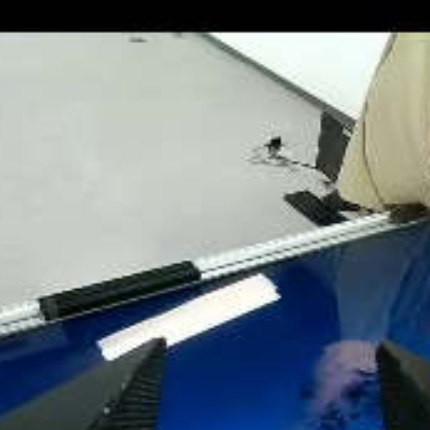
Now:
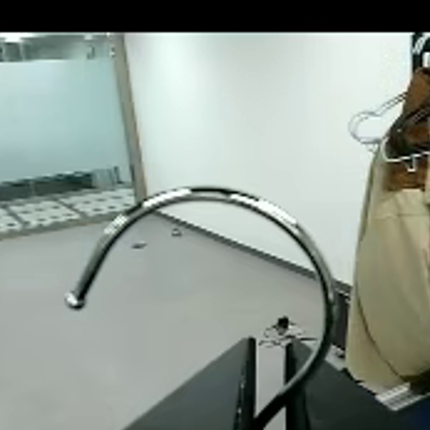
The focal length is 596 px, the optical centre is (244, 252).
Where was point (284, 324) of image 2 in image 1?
[276, 144]
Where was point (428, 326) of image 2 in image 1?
[422, 160]
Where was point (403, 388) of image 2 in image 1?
[382, 216]
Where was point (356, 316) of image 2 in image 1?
[357, 139]
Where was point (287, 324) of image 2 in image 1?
[279, 145]
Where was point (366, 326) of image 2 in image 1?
[364, 150]
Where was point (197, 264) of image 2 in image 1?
[198, 68]
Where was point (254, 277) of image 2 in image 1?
[254, 92]
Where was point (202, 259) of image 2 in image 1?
[204, 64]
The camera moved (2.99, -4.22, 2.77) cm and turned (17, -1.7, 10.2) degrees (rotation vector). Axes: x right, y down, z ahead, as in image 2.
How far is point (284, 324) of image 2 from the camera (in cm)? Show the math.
Same point in image 1: (276, 144)
Lens distortion: small
With the camera's turn undone = (276, 144) rotated by (-17, 1.7, -10.2) degrees = (290, 316)
Disparity in y = 316 - 324 = -8 px, too small to triangulate
Depth ≈ 310.7 cm
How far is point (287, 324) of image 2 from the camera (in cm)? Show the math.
Same point in image 1: (279, 145)
Lens distortion: small
With the camera's turn undone = (279, 145) rotated by (-17, 1.7, -10.2) degrees = (293, 316)
Disparity in y = 316 - 324 = -8 px, too small to triangulate
Depth ≈ 310.4 cm
